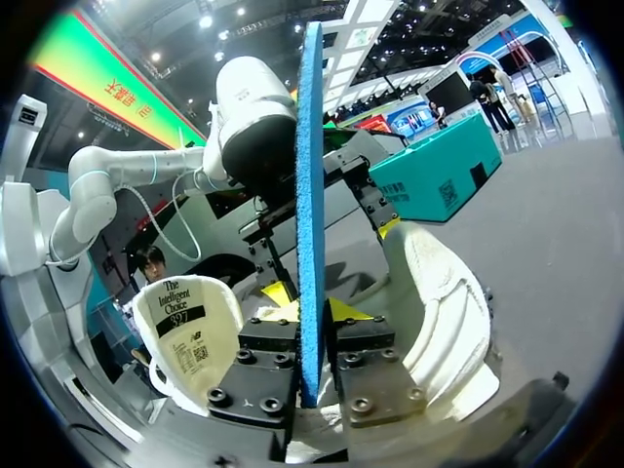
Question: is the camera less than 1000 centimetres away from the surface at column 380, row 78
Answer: yep

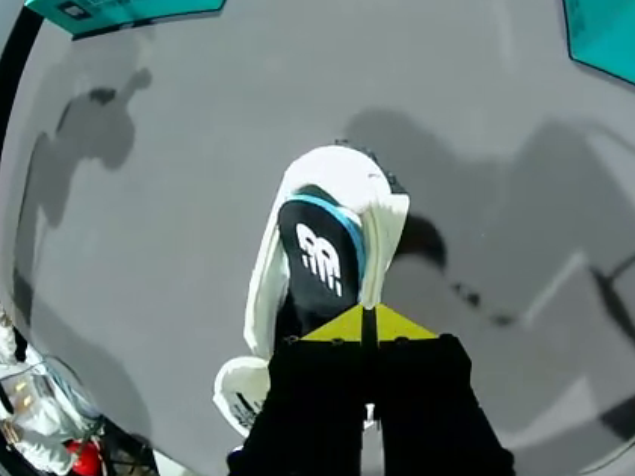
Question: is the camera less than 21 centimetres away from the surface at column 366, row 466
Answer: nope

